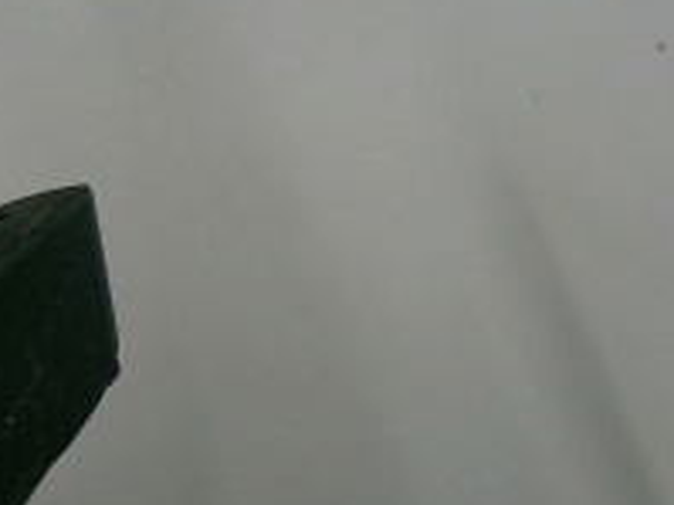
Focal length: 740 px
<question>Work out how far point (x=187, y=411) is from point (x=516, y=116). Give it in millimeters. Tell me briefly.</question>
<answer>The distance from point (x=187, y=411) to point (x=516, y=116) is 115 mm.</answer>
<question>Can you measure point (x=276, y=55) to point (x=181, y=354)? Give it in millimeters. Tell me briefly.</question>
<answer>The distance of point (x=276, y=55) from point (x=181, y=354) is about 85 mm.</answer>
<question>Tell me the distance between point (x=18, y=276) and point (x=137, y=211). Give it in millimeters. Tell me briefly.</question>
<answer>The segment joining point (x=18, y=276) and point (x=137, y=211) has a length of 133 mm.</answer>
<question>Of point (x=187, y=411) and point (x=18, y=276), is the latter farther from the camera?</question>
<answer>no</answer>
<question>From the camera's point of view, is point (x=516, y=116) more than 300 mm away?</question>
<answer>no</answer>
